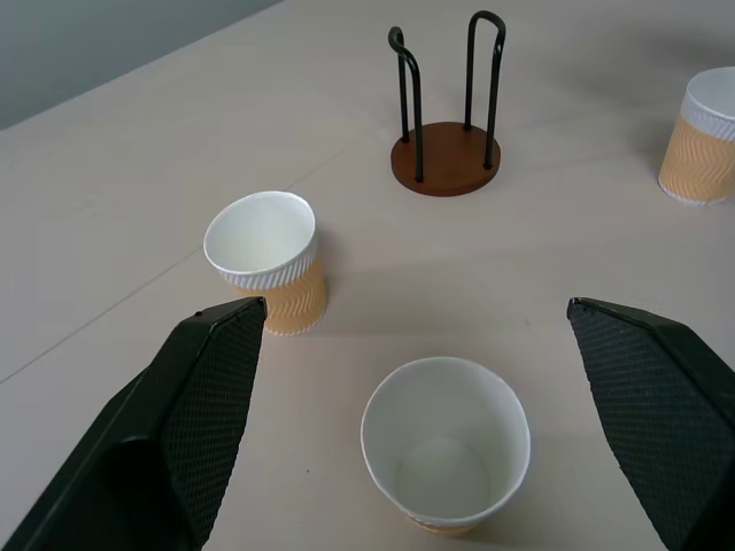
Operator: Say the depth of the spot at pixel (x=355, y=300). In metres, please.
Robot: 0.358 m
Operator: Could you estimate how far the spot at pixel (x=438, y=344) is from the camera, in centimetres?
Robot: 32.4 cm
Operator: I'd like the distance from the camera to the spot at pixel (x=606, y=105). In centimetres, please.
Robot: 45.9 cm
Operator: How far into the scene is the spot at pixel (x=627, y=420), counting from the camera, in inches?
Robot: 3.2 in
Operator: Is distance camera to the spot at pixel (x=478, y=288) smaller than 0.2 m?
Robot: no
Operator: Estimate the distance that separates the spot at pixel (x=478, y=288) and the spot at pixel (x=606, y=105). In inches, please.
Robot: 10.6 in
